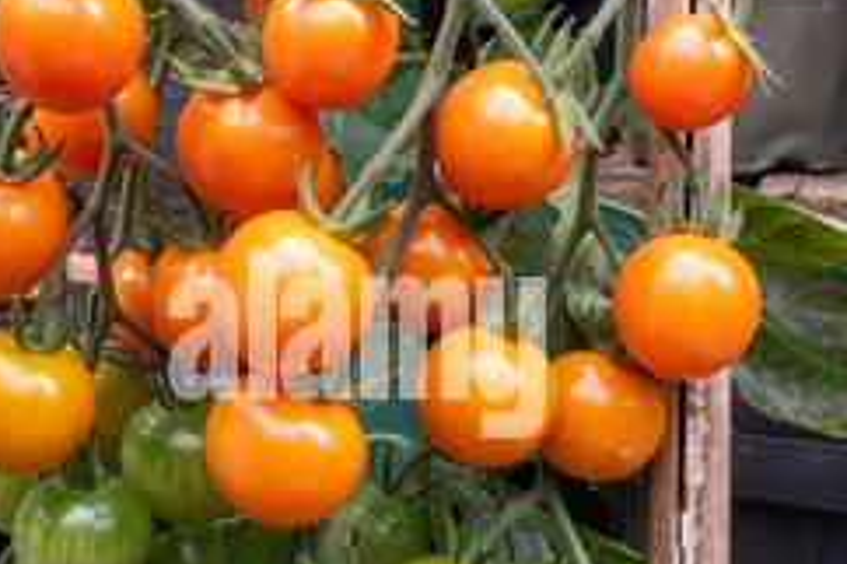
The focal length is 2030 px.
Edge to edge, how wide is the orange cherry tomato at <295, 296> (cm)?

2.9

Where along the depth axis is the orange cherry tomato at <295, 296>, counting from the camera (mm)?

356

